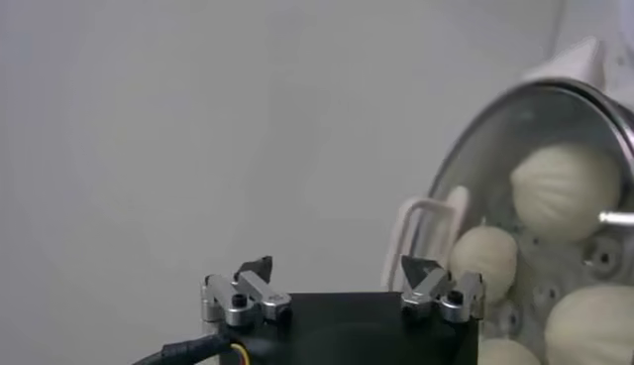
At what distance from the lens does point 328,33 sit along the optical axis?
0.577 meters

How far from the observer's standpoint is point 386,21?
22.95 inches

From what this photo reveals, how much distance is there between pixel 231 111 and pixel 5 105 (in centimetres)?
38.7

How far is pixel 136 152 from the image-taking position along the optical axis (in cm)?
57.2

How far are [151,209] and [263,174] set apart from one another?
0.679 ft

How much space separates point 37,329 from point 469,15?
943mm

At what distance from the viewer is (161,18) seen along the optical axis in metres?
0.575

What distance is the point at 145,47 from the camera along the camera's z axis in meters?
0.573

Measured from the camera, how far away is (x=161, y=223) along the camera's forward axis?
1.873ft

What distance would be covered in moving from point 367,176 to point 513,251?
302 mm

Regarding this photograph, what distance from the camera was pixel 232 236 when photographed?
1.881 feet

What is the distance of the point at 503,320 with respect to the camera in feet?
0.998

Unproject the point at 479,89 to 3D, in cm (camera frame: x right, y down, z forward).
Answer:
(28.9, -17.3, 58.5)

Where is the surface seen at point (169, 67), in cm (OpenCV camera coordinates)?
(-26.7, -20.9, 57.5)
